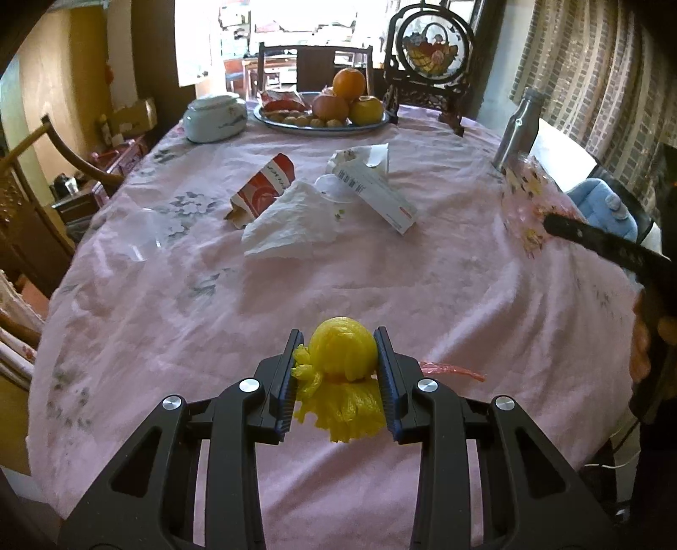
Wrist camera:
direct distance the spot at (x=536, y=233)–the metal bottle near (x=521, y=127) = 15.4 inches
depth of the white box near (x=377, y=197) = 10.5 inches
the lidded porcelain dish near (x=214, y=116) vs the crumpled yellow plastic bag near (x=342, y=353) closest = the crumpled yellow plastic bag
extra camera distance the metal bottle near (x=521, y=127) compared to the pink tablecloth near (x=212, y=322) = 7.3 inches
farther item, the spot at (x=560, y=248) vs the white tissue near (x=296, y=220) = the spot at (x=560, y=248)
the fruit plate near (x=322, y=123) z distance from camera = 17.4 inches
